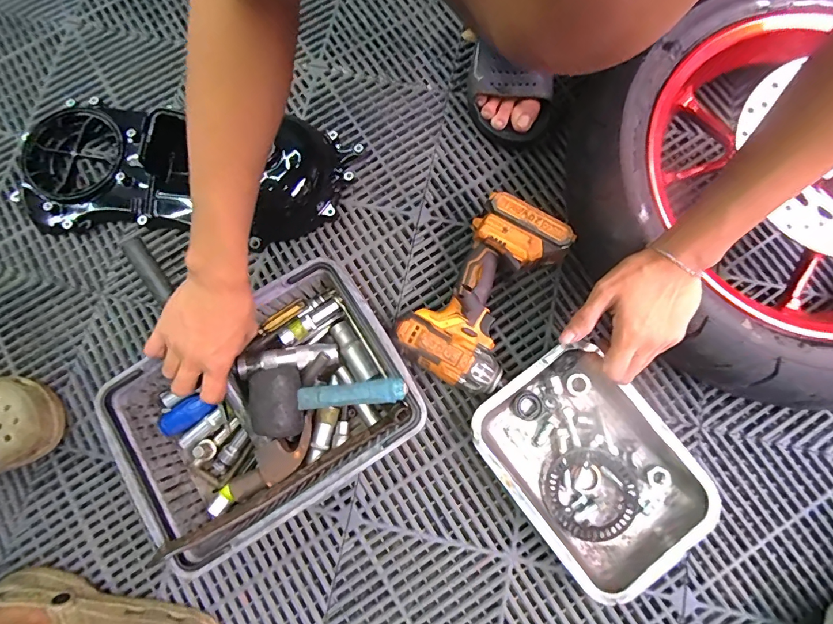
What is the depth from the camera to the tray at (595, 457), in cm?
49.2
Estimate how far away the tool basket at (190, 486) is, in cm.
48.6
